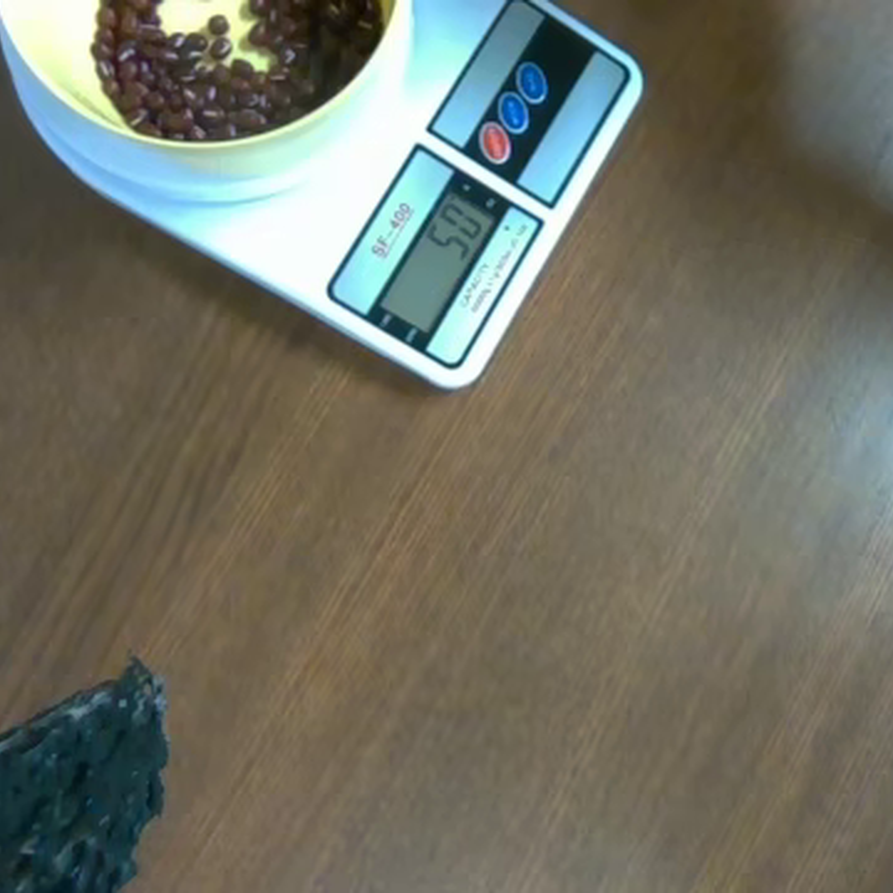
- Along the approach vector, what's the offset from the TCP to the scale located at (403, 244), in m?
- About 0.229 metres, forward only.
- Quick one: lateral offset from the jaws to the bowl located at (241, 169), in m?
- 0.101 metres to the left, roughly.
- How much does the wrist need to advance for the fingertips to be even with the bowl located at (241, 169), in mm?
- It's 207 millimetres.
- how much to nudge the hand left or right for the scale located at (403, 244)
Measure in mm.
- Roughly 54 millimetres to the left.
